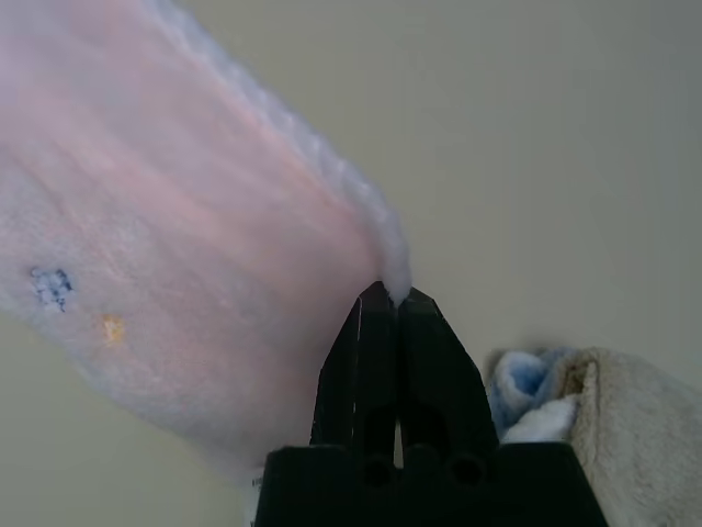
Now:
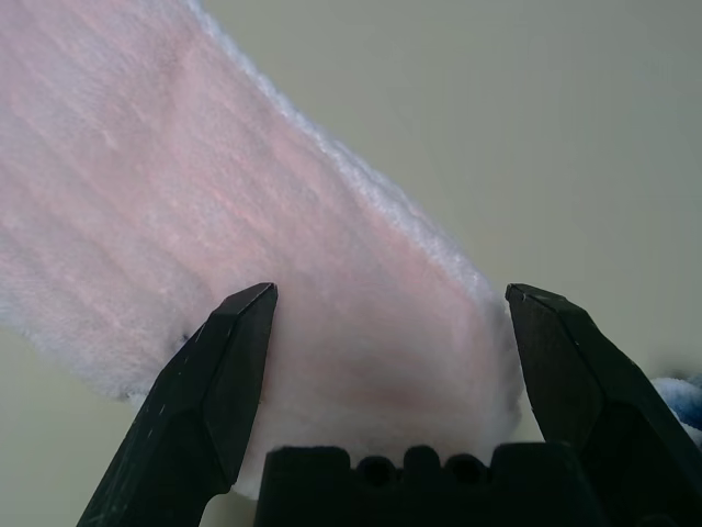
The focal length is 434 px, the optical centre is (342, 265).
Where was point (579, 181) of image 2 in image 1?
[489, 171]
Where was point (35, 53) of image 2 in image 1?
out of view
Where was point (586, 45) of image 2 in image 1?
[523, 39]
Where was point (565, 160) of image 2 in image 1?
[478, 151]
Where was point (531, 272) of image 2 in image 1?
[425, 251]
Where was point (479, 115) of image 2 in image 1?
[401, 101]
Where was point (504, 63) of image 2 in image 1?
[435, 50]
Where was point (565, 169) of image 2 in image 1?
[477, 159]
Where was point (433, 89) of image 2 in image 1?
[359, 71]
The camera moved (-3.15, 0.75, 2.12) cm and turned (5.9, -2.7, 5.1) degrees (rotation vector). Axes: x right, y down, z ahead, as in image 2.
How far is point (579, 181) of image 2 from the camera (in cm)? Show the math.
In image 1: (489, 171)
Lens distortion: small
With the camera's turn undone = (489, 171) rotated by (-5.9, 2.7, -5.1) degrees = (502, 202)
Shift in x = 502 - 579 = -77 px
Pixels from centre = 502 - 342 = 160 px
Depth = (focal length * move right - pixels from centre * move ahead) / shift = (434 * (-3.15) - 160 * 2.12) / (-77) = (-1367.1 - 339.2) / (-77) = -1706.3 / (-77) = 22.2 cm
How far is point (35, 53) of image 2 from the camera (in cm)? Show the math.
In image 1: out of view, so can't triangulate
Depth: about 13.8 cm
